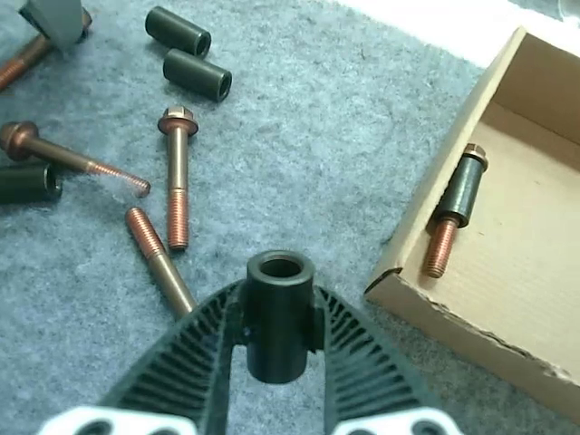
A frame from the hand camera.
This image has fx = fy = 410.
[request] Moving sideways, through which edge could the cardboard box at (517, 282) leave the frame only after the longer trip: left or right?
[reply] Left
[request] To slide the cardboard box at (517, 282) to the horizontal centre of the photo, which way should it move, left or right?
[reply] Left
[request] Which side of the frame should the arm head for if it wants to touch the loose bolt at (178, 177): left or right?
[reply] Left
